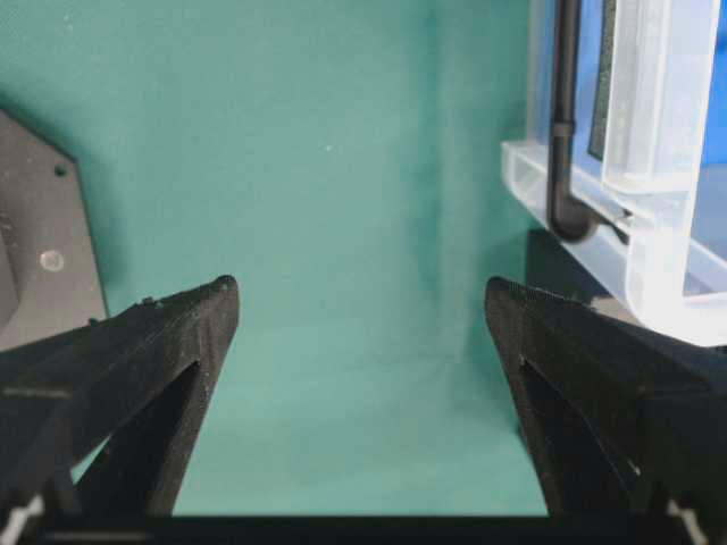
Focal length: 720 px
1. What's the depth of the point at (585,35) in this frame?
It's about 11.1 in away.
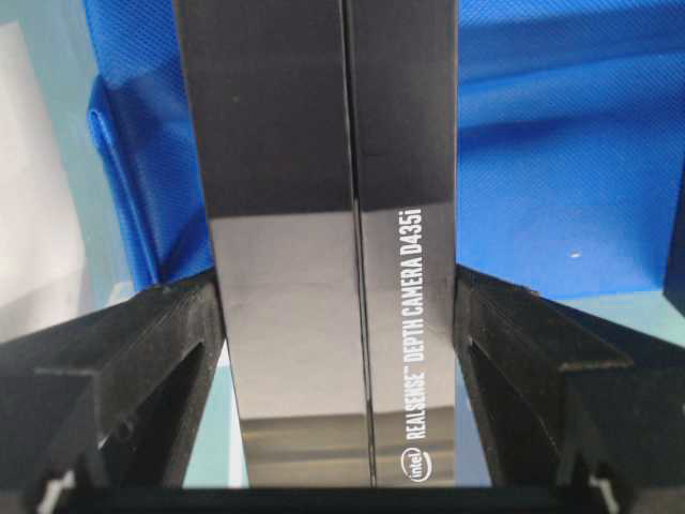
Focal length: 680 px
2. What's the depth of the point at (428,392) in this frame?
It's about 6.2 in away.
